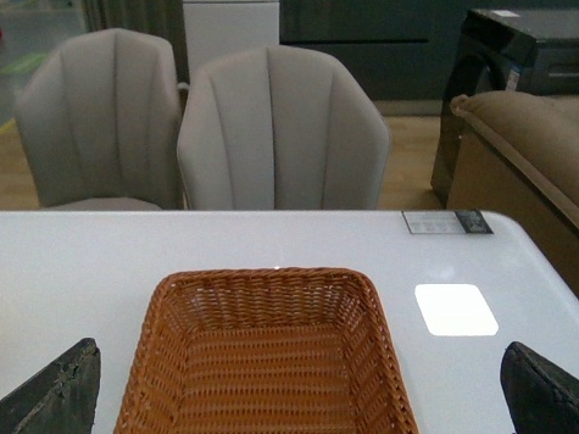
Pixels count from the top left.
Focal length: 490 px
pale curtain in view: 0
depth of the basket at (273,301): 21.8 in
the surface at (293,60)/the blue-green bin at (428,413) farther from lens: No blue-green bin visible
